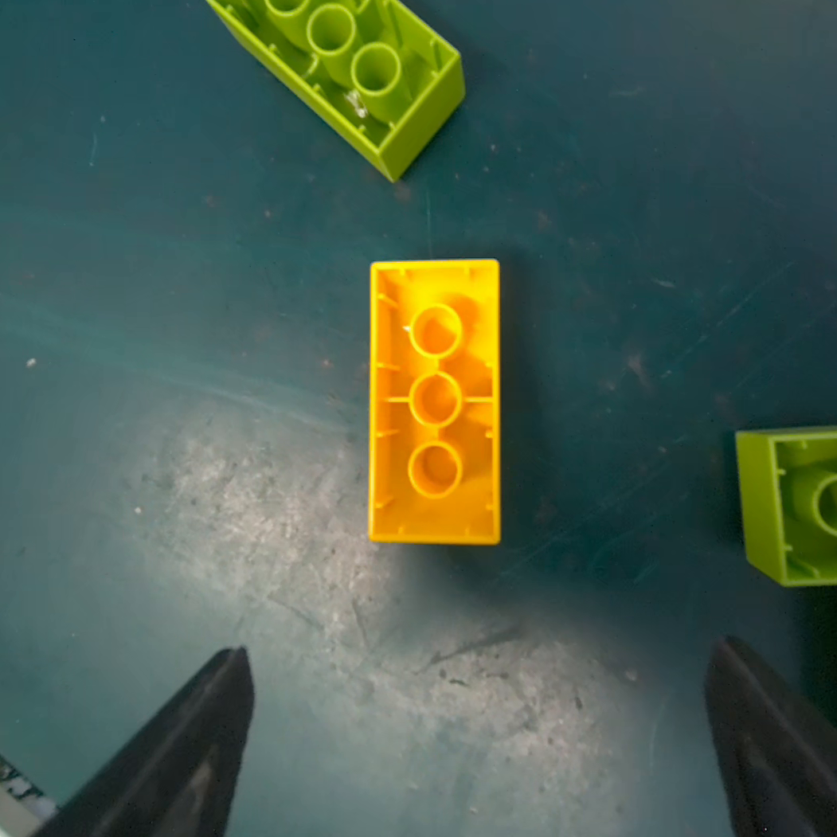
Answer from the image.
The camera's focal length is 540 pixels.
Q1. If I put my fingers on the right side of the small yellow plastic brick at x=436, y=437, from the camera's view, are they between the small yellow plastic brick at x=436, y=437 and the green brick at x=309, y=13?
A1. no

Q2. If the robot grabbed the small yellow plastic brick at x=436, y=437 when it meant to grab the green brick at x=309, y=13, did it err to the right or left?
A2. right

